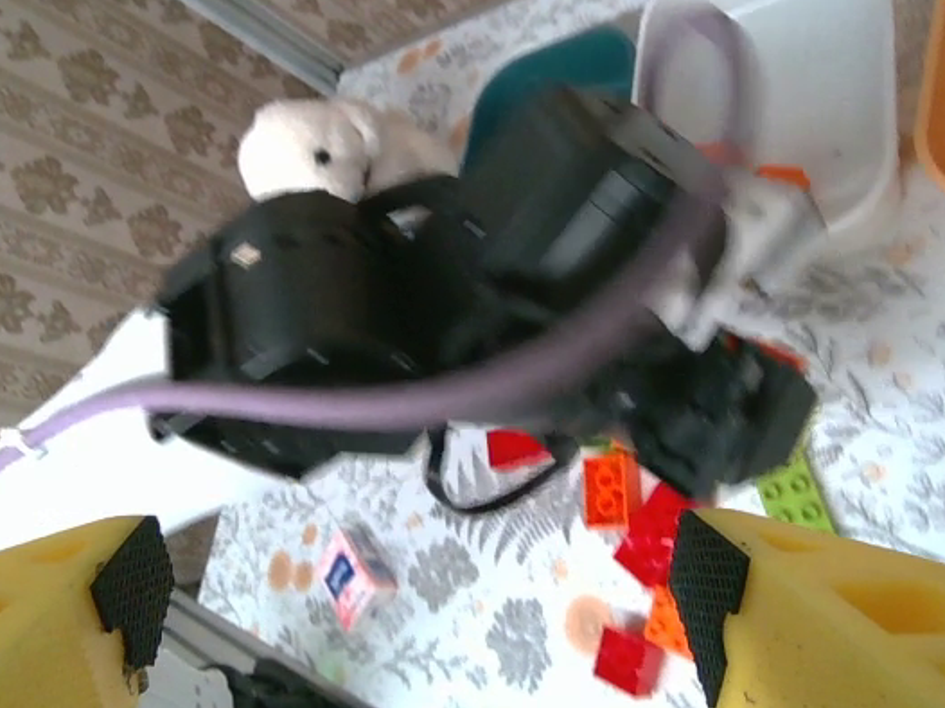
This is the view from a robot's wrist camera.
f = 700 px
Operator: Which side of the fingers is the red square plastic brick at (x=629, y=663) on, and how far over (centimetres)?
Robot: Lining my fingers up with the red square plastic brick at (x=629, y=663) takes a sideways move of 13.1 centimeters to the right.
Operator: How far must the end effector move forward until its tips are level with the red square plastic brick at (x=629, y=663) (centimetres)?
Robot: The along-axis distance from the fingertips to the red square plastic brick at (x=629, y=663) works out to 21.1 centimeters.
